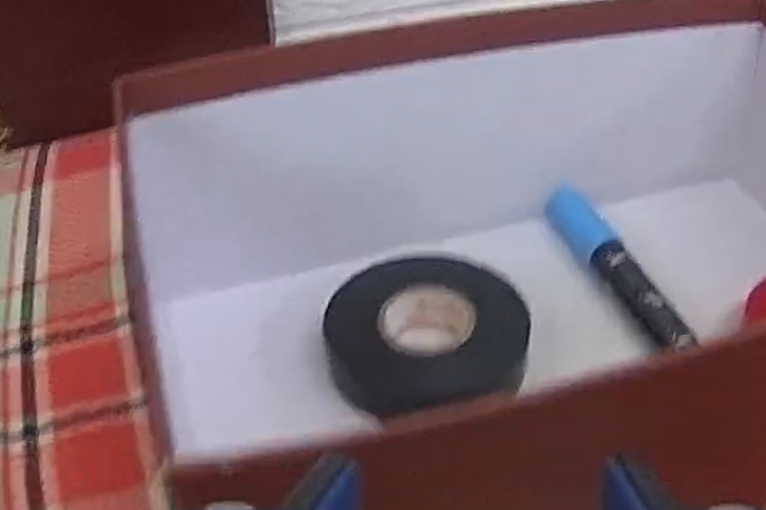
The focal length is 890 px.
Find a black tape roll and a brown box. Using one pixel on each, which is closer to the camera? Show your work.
Black tape roll: pixel (424, 331), depth ≈ 33.3 cm
Brown box: pixel (741, 143), depth ≈ 41.5 cm
Depths: 33.3 < 41.5
Closer to the camera: black tape roll
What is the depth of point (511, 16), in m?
0.340
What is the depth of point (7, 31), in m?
0.438
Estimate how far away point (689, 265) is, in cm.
38.6
